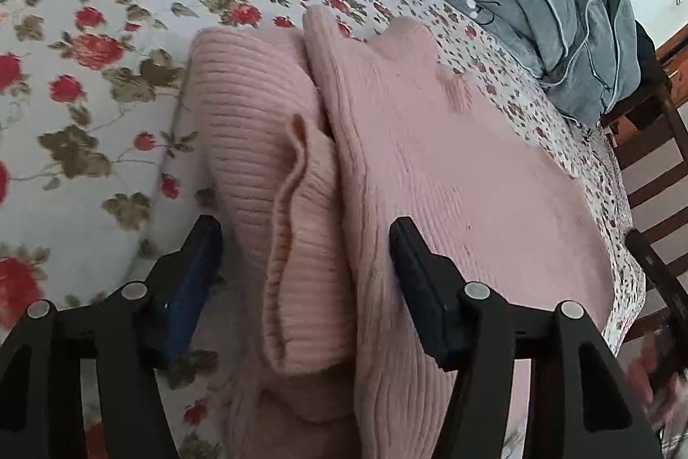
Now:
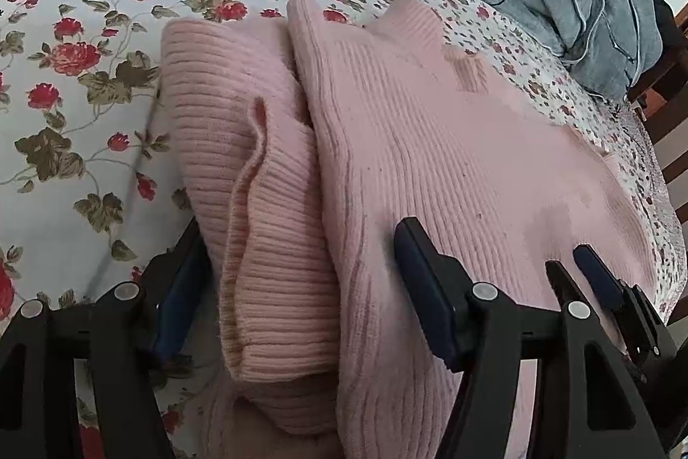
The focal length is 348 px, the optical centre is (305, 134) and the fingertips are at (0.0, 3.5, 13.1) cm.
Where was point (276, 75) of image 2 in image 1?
[304, 90]
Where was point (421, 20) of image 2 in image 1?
[418, 40]
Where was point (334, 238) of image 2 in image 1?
[352, 244]
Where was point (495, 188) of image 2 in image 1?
[481, 203]
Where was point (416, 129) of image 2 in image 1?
[417, 148]
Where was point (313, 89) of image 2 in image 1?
[333, 104]
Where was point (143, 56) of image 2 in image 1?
[166, 55]
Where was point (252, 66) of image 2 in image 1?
[285, 81]
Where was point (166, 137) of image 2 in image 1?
[190, 138]
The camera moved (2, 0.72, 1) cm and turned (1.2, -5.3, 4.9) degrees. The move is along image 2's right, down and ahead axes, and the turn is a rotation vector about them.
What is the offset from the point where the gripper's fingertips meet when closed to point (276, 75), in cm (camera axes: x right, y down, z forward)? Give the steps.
Same point in image 1: (304, 90)
Lens distortion: small
Corrected for the turn = (304, 90) rotated by (-1.2, 5.3, -4.9) degrees = (333, 96)
Shift in x = 333 - 276 = 57 px
Pixels from centre = 333 - 305 = 28 px
Depth = (focal length * move right - pixels from centre * move ahead) / shift = (348 * 2 - 28 * 1) / 57 = (696 - 28) / 57 = 668 / 57 = 11.7 cm
Right of the camera = (x - centre x) * depth / focal length = (276 - 305) * 11.7 / 348 = -1.0 cm
Down from the camera = (y - centre y) * depth / focal length = (75 - 134) * 11.7 / 348 = -2.0 cm
Offset = (right, down, depth) - fingertips = (-1.0, -2.0, 11.7) - (0.0, 3.5, 13.1) = (-1.0, -5.5, -1.4) cm
Is that point where the fingertips would close? no
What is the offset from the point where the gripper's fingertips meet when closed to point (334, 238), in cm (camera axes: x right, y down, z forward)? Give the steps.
Same point in image 1: (352, 244)
Lens distortion: small
Corrected for the turn = (352, 244) rotated by (-1.2, 5.3, -4.9) degrees = (396, 248)
Shift in x = 396 - 334 = 62 px
Pixels from centre = 396 - 305 = 91 px
Depth = (focal length * move right - pixels from centre * move ahead) / shift = (348 * 2 - 91 * 1) / 62 = (696 - 91) / 62 = 605 / 62 = 9.8 cm
Right of the camera = (x - centre x) * depth / focal length = (334 - 305) * 9.8 / 348 = 0.8 cm
Down from the camera = (y - centre y) * depth / focal length = (238 - 134) * 9.8 / 348 = 2.9 cm
Offset = (right, down, depth) - fingertips = (0.8, 2.9, 9.8) - (0.0, 3.5, 13.1) = (0.8, -0.6, -3.3) cm
Is that point where the fingertips would close? maybe
